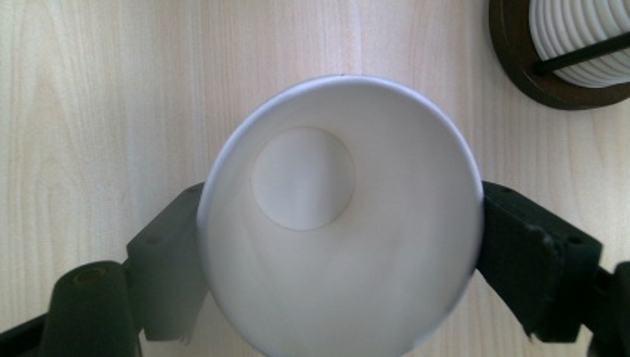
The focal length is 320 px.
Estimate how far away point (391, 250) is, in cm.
10.8
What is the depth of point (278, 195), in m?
0.160
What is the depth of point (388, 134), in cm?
10.2
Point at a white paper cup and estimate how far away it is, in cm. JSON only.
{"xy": [338, 216], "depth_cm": 16.1}
